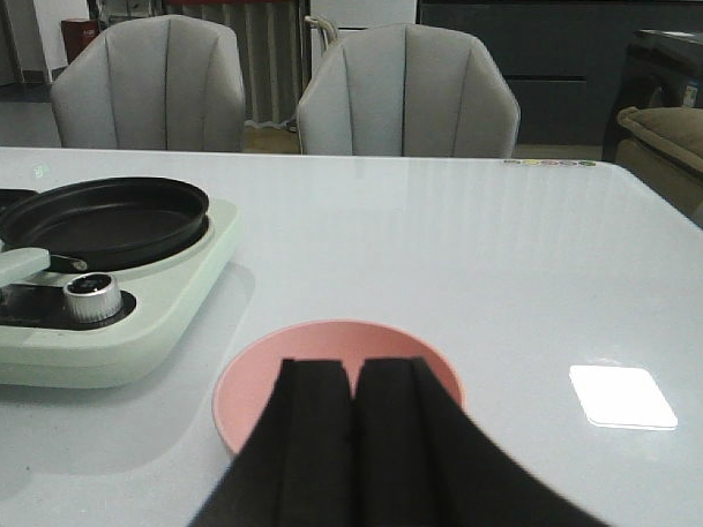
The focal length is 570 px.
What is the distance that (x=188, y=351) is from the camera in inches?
17.12

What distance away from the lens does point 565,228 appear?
0.655 meters

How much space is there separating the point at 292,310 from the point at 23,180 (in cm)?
50.7

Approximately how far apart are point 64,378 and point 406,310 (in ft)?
0.877

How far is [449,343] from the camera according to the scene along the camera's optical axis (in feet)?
1.488

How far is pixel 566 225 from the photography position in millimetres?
666

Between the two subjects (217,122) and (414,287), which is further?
(217,122)

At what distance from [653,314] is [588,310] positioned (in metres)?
0.054

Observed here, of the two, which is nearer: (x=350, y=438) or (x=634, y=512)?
(x=350, y=438)

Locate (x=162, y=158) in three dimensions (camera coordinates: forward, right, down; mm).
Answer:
(871, -292, -162)

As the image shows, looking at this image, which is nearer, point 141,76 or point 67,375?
point 67,375

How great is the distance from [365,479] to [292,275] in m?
0.469

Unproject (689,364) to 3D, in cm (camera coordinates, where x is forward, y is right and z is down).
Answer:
(43.4, 25.2, 7.6)

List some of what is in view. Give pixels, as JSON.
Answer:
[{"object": "pink bowl", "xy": [336, 353]}]

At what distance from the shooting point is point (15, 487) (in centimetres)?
32.2

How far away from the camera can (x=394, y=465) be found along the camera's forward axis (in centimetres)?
8.3

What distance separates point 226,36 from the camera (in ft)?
4.485

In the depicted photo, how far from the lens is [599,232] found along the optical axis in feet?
2.133
